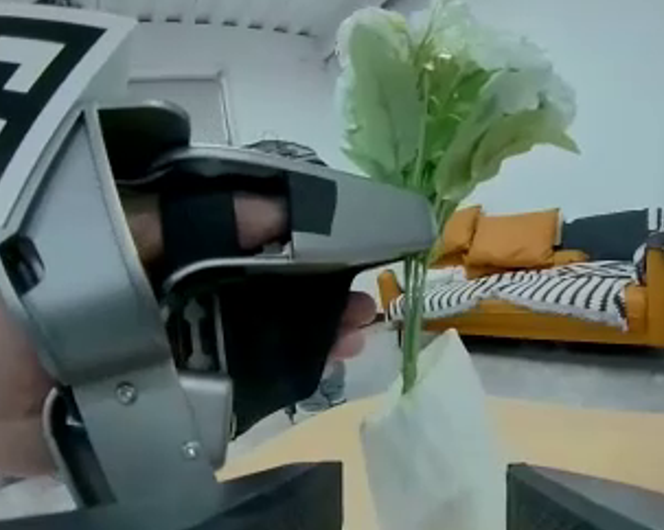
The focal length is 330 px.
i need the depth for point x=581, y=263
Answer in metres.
It's 1.326 m away.
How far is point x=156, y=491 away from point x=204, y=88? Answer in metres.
About 3.382 m apart.
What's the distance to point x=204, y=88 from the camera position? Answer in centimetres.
About 285.2 cm from the camera.
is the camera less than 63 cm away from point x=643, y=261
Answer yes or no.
no
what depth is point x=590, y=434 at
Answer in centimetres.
Approximately 25.4 cm.
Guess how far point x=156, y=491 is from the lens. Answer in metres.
Roughly 0.098 m.
